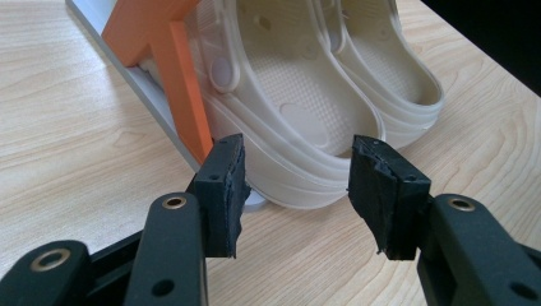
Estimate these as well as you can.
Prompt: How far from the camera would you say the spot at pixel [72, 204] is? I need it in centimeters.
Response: 15.3 cm

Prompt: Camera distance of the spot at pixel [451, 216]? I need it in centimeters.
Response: 6.3 cm

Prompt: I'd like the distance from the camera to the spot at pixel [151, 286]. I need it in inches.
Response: 1.9 in

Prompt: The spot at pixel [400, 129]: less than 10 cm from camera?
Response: no

